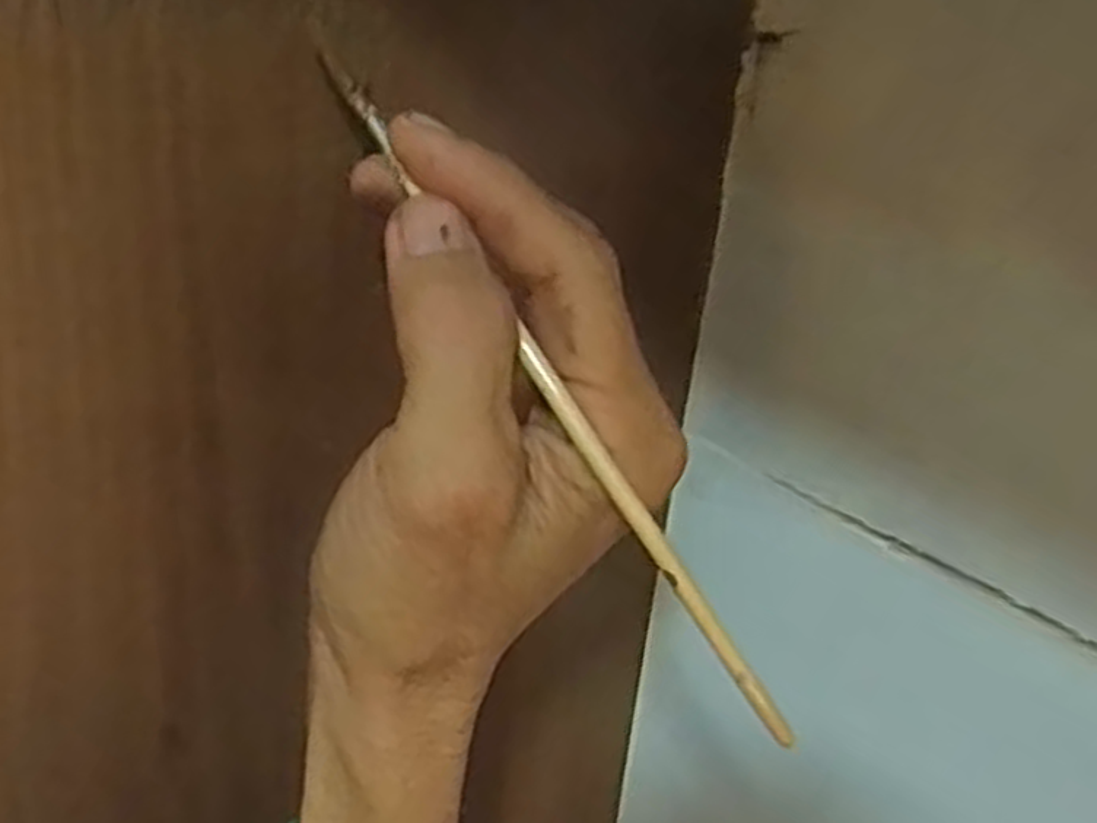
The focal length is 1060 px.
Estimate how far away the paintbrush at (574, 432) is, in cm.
22.1
